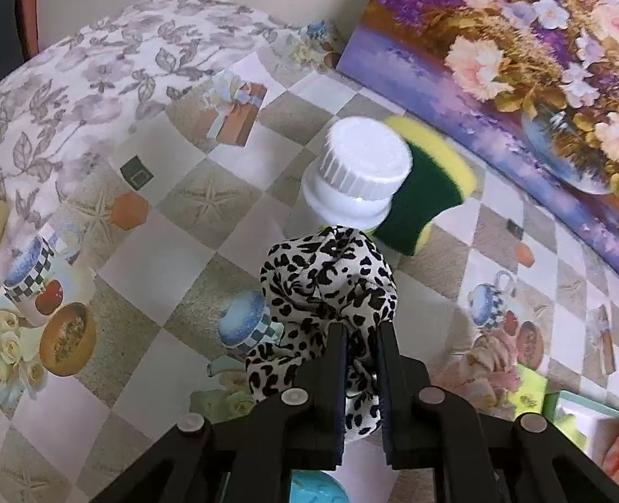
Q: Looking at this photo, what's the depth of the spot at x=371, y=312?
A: 12.1 cm
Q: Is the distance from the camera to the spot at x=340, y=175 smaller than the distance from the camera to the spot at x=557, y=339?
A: yes
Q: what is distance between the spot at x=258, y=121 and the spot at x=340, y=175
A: 17.4 cm
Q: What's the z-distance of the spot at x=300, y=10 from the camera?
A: 41.2 cm
